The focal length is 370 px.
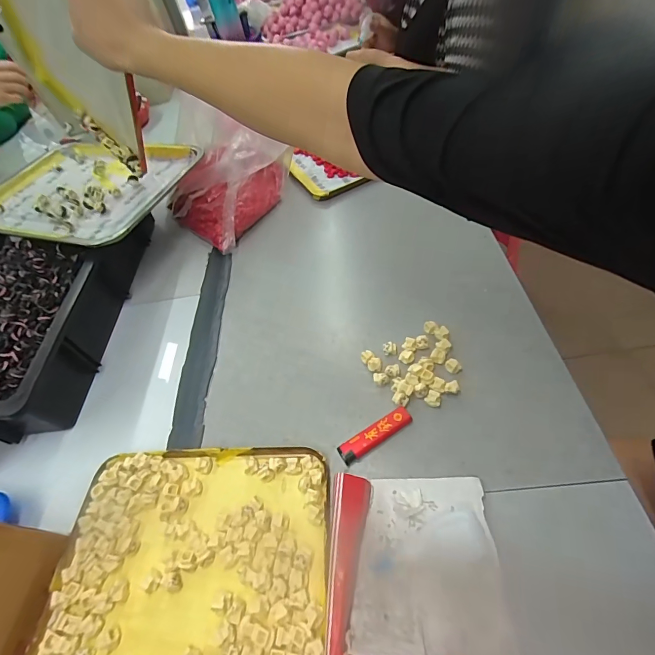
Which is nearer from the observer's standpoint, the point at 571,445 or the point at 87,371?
the point at 571,445

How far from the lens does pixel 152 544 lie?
1.129 feet

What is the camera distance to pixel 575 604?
0.293 meters

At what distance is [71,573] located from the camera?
32.3 centimetres

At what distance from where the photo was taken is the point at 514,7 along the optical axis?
22.87 inches

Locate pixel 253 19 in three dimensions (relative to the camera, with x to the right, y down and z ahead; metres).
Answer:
(-0.256, -1.065, 1.237)

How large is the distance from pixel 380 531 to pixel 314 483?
68 mm

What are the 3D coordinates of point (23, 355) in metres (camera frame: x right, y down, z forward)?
(-0.374, 0.034, 0.441)

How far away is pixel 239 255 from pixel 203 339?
0.161m

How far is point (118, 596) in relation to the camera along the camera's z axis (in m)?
0.310

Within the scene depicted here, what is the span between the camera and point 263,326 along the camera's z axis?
0.479m

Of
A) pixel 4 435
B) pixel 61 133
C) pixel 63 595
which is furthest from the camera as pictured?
pixel 61 133

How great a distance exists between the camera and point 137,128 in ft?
1.517

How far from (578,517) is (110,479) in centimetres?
42.8

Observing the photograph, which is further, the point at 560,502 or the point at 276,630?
the point at 560,502

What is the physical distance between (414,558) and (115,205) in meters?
0.589

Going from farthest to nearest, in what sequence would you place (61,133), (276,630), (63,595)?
(61,133) > (63,595) > (276,630)

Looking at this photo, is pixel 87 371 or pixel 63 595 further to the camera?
pixel 87 371

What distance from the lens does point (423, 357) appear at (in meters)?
0.410

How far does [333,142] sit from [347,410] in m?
0.258

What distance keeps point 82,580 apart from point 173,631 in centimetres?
9.5

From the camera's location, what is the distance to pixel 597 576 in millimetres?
298

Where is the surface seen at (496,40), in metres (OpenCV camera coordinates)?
(0.284, -0.482, 0.611)
